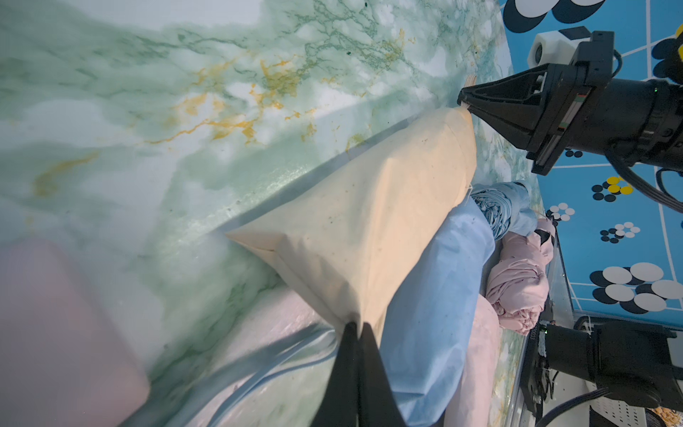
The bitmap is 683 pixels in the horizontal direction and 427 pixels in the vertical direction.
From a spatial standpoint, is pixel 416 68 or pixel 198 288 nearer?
pixel 198 288

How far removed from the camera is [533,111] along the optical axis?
0.203 m

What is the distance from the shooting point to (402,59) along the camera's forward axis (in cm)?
21.4

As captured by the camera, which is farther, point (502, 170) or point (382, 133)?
point (502, 170)

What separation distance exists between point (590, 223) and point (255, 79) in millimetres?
762

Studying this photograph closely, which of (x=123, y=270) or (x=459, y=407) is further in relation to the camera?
(x=459, y=407)

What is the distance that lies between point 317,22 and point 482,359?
274mm

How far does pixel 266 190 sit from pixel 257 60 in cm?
6.3

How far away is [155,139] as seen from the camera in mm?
93

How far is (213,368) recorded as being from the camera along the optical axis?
99 millimetres

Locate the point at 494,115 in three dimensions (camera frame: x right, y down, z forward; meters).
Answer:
(0.138, -0.078, 0.233)

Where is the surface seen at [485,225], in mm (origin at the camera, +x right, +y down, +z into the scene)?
(123, 22, 223)

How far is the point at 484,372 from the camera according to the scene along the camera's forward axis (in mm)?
201

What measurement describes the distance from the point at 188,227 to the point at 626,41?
704mm

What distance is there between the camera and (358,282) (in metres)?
0.097

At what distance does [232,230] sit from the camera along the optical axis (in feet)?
0.355

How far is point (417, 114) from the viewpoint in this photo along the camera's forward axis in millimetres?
224

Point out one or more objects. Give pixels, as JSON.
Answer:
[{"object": "beige sleeve", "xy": [369, 221]}]
